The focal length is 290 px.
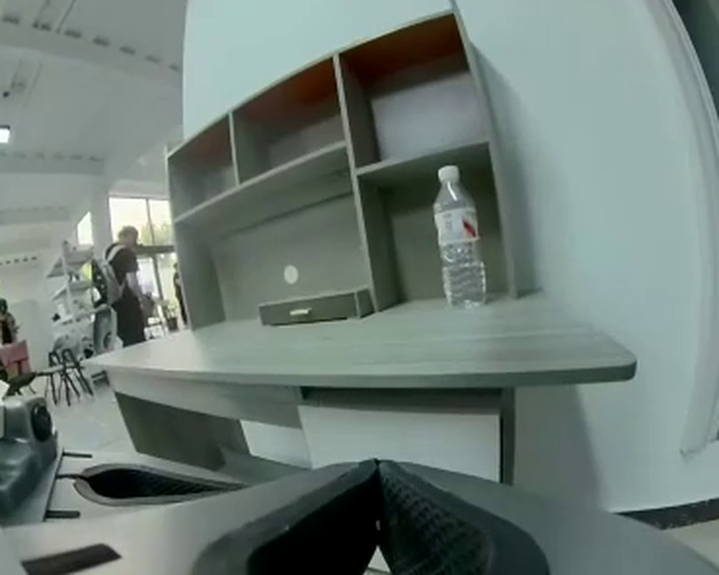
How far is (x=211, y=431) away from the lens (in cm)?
83.8

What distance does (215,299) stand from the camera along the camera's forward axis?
0.889 m

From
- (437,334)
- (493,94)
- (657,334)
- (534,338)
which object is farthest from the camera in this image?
(493,94)

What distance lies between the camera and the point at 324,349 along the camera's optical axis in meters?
0.320

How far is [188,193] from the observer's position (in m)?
0.845

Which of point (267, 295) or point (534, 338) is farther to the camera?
point (267, 295)

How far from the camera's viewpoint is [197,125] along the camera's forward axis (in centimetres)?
94.9

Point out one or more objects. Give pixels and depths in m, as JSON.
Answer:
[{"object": "desktop", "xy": [382, 351], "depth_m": 0.270}]

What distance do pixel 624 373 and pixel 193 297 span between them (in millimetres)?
964

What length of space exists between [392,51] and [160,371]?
2.350 ft

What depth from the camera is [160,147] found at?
9.677ft

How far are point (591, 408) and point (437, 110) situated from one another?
0.730 meters

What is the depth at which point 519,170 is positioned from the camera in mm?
531

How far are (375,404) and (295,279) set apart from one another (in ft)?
1.897

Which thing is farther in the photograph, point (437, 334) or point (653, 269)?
point (653, 269)

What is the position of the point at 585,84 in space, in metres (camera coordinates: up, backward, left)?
(0.432, -0.448, -0.447)

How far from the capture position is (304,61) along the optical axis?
731mm

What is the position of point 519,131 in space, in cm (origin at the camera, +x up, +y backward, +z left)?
(32.7, -52.3, -31.8)
